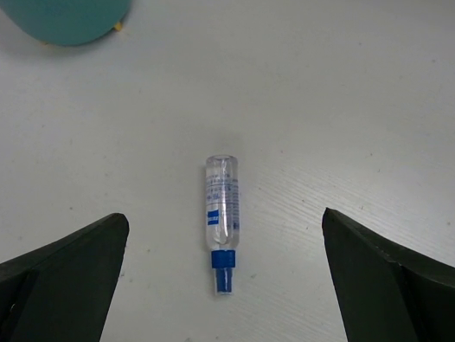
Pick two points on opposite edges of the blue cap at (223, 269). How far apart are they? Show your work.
True span ≈ 3.7 cm
Endpoints: (223, 250), (223, 293)
Apparent span = 293 - 250 = 43 px
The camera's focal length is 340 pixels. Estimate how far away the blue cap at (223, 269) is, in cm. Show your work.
Depth = focal length × true span / apparent span = 340 × 3.7 / 43 = 29.3 cm
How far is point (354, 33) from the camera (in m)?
0.408
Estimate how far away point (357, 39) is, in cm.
40.6
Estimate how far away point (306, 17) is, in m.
0.416
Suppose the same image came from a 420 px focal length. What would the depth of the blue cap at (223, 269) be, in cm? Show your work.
Depth = focal length × true span / apparent span = 420 × 3.7 / 43 = 36.1 cm
